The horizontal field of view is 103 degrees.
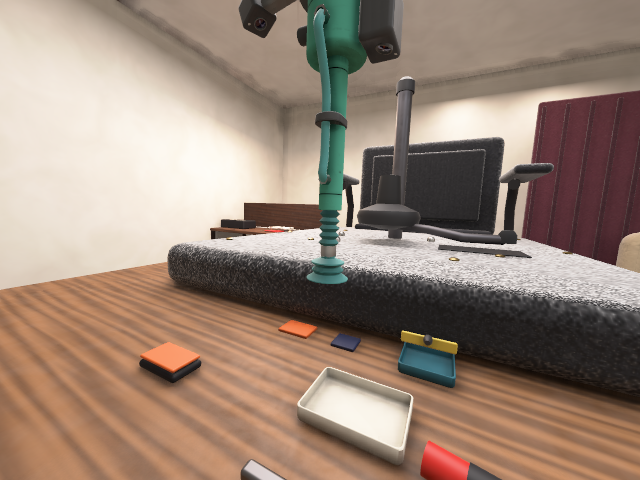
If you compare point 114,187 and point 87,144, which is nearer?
point 87,144

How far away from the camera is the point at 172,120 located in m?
2.484

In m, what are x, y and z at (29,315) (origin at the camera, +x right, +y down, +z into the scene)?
(-0.714, 0.186, 0.622)

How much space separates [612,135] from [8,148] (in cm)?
441.0

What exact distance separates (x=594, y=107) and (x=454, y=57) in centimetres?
128.0

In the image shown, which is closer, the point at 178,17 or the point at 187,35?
the point at 178,17

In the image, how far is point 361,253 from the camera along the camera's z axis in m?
0.812

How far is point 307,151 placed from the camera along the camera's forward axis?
3938mm

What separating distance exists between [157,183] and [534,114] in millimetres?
3925

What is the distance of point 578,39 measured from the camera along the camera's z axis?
7.403 ft

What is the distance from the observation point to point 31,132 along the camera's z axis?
1664mm

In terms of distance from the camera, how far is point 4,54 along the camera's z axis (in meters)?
1.539

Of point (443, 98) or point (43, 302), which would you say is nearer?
point (43, 302)

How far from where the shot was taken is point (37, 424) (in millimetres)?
321

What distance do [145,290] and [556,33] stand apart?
3547 millimetres

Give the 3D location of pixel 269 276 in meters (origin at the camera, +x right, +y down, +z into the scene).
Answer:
(-0.136, 0.099, 0.683)

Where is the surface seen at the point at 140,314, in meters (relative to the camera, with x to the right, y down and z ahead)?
(-0.462, 0.192, 0.650)

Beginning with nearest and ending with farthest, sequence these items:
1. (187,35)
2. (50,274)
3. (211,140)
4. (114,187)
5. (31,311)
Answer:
(31,311) < (50,274) < (114,187) < (187,35) < (211,140)

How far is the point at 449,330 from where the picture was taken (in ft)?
1.622

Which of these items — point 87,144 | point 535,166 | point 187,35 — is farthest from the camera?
point 187,35

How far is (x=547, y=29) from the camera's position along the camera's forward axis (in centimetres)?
215.1

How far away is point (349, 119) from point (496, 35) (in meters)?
1.776

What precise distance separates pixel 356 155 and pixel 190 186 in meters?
2.195
